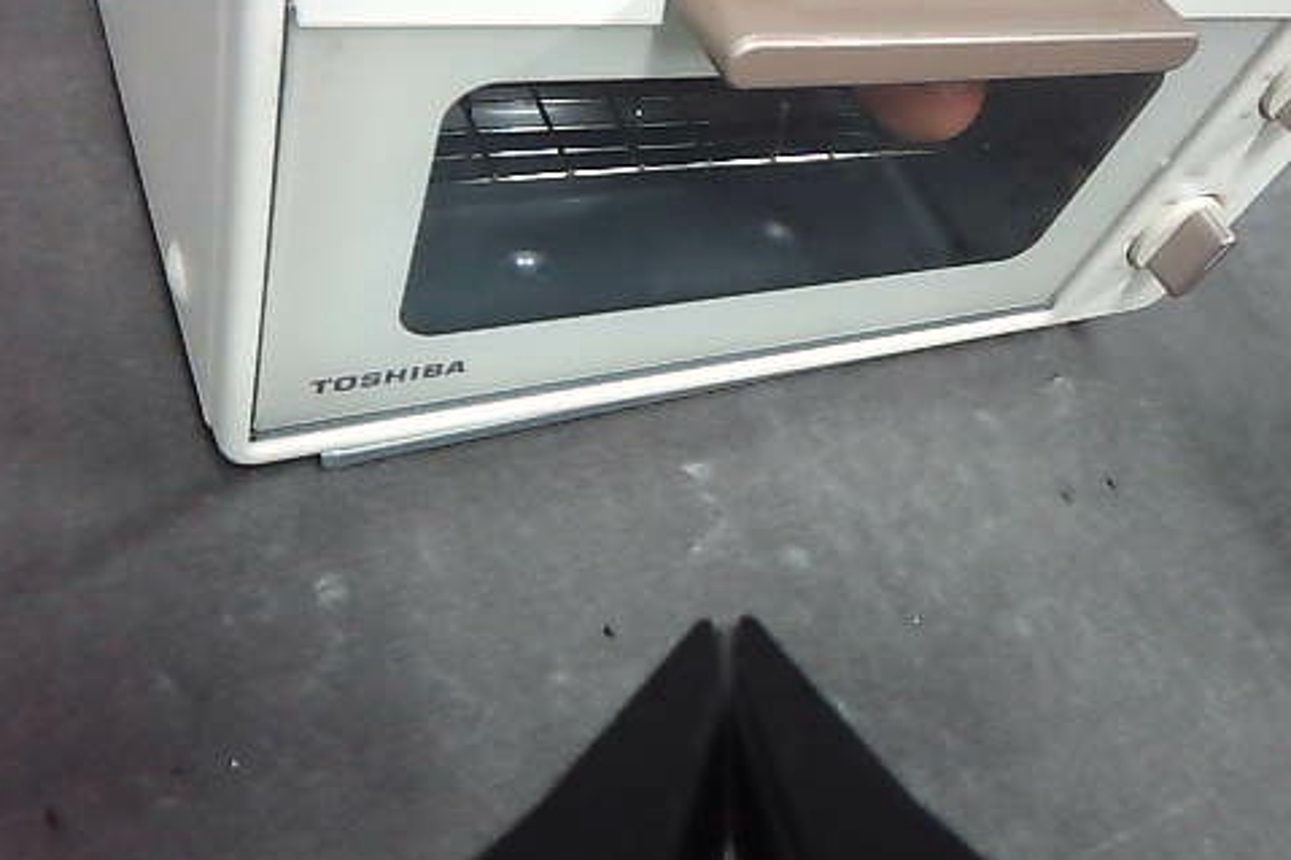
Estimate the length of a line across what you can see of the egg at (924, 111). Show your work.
Real size ≈ 2.9 cm
Opposite edges: (869, 111), (979, 111)
Apparent size = 979 − 869 = 110 px
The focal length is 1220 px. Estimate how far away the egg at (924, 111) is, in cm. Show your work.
Depth = focal length × real size / apparent size = 1220 × 2.9 / 110 = 32.2 cm
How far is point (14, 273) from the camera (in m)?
0.370
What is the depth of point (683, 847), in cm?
8.8
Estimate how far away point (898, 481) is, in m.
0.438
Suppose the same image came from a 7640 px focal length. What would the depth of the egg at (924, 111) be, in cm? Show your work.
Depth = focal length × real size / apparent size = 7640 × 2.9 / 110 = 201.4 cm
